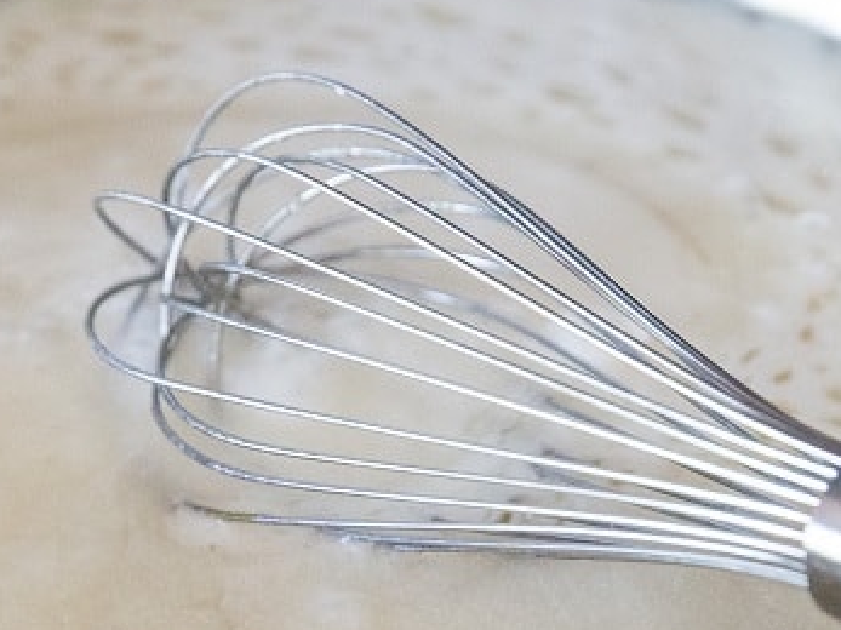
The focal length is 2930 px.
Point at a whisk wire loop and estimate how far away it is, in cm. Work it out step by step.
Position in the image: (439, 359)
Endpoints: (98, 207), (803, 527)
Span in pixels = √((803 - 98)² + (527 - 207)²) = 774 px
Physical span ≈ 12.0 cm
Distance from the camera = focal length · physical span / span in pixels = 2930 · 12.0 / 774 = 45.4 cm
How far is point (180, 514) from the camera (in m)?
0.447
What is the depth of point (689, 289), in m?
0.488
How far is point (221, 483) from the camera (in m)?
0.453
